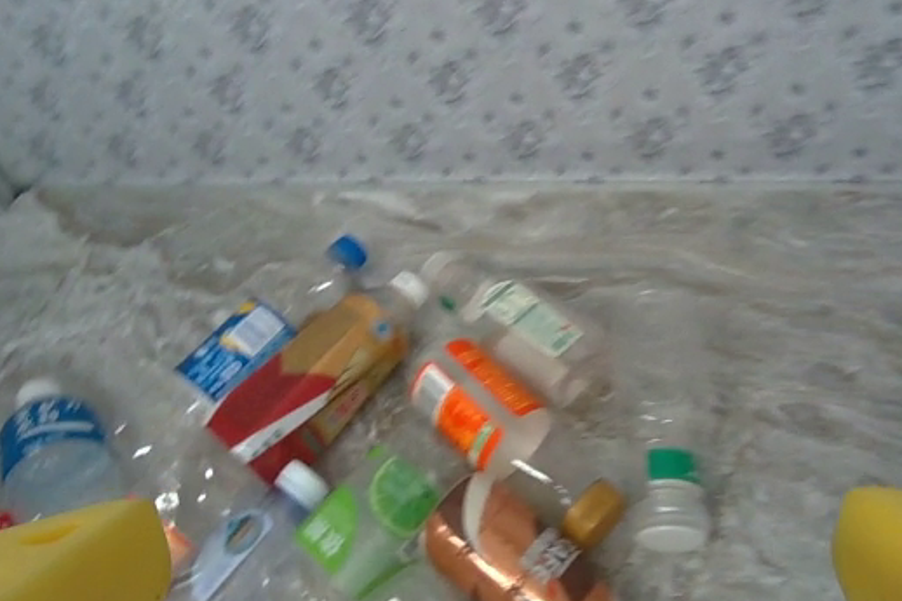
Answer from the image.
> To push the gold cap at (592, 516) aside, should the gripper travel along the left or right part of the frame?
Right.
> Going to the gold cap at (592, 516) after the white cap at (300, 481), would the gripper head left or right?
Right.
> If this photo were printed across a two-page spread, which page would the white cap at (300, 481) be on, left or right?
Left.
